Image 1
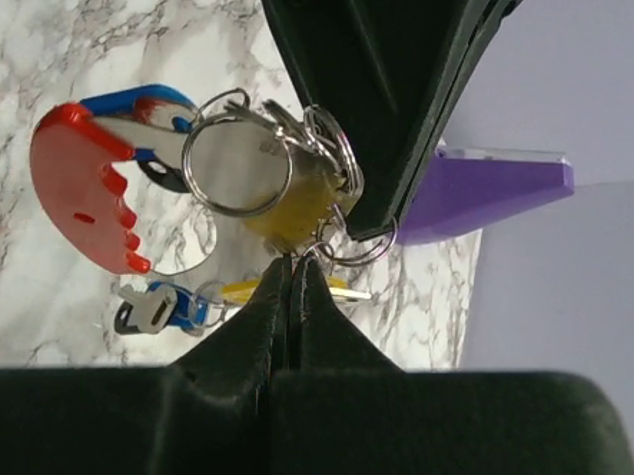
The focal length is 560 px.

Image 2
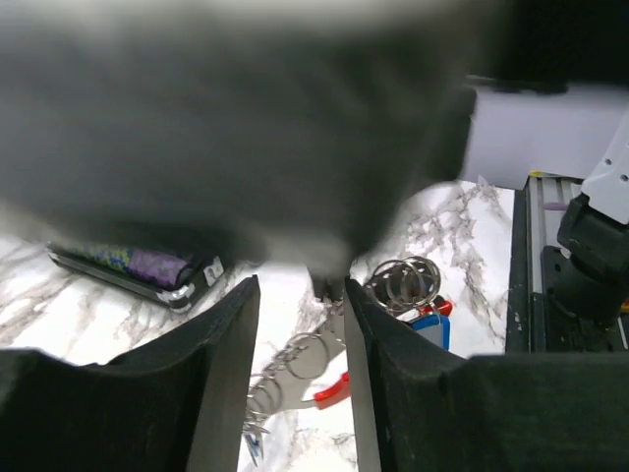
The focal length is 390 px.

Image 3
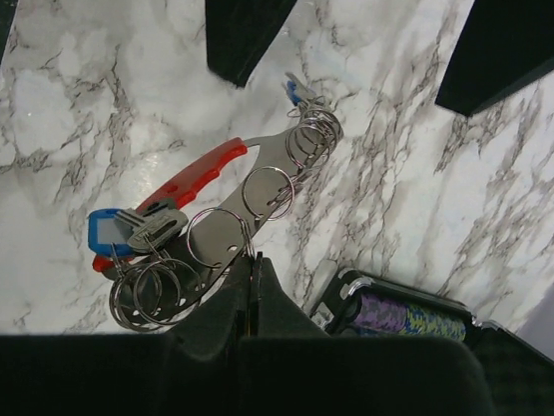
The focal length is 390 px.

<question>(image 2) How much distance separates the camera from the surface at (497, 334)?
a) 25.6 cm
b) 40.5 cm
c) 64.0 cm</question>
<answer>b)</answer>
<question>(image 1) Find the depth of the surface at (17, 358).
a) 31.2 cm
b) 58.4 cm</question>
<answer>a)</answer>
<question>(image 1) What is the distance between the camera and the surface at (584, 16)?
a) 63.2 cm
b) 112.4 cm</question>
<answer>a)</answer>
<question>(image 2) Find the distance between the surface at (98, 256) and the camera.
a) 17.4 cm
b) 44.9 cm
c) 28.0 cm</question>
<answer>b)</answer>
